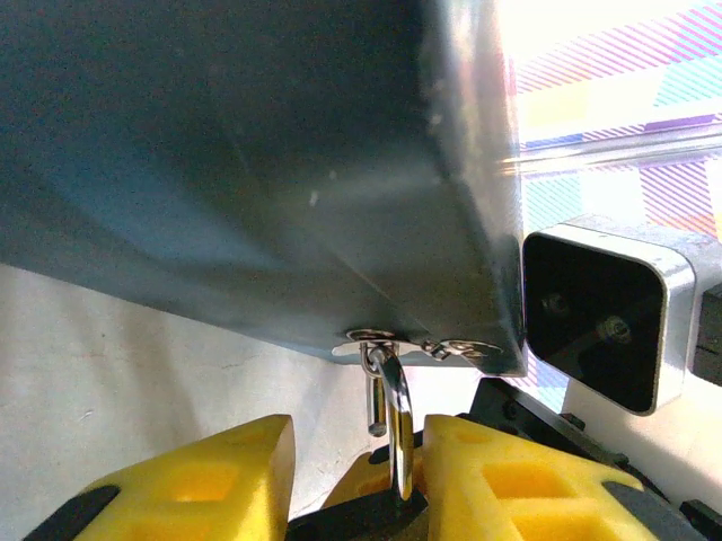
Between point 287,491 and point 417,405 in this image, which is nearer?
point 287,491

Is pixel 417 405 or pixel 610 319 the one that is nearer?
pixel 610 319

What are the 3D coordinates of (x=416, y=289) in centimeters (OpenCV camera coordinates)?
(1.0, 0.3, 7.2)

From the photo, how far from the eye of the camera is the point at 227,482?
70mm

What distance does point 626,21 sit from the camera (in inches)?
20.00

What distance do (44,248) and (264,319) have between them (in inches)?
1.89

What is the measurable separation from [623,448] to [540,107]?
634 mm

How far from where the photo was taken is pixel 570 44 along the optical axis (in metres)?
0.541

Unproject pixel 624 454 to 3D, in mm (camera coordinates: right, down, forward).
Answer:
(82, 55, 133)

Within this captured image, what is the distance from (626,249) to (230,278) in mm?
89

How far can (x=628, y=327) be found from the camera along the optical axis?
105 millimetres

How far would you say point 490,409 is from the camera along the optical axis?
0.151 metres

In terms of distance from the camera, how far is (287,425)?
0.083m

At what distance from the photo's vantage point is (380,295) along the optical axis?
77 millimetres

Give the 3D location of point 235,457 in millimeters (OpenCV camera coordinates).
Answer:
(-19, 30, 71)

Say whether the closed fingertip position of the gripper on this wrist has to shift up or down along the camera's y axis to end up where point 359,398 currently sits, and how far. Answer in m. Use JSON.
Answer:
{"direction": "down", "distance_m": 0.023}

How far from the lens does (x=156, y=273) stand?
2.94 inches

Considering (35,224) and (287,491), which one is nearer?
(35,224)

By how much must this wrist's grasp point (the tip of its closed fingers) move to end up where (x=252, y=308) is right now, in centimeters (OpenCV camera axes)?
(-2.3, -2.7, 0.1)

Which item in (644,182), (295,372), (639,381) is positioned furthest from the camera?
(644,182)

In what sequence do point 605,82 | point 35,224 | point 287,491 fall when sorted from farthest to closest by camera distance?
point 605,82, point 287,491, point 35,224

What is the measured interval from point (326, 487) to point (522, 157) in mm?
730

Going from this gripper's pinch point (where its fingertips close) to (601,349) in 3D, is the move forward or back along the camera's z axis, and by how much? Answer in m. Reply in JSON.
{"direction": "forward", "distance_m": 0.021}

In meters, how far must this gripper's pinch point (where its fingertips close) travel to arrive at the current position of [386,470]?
0.031

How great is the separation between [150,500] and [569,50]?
0.650 m

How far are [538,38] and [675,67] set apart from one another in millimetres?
199

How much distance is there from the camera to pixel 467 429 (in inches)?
3.20
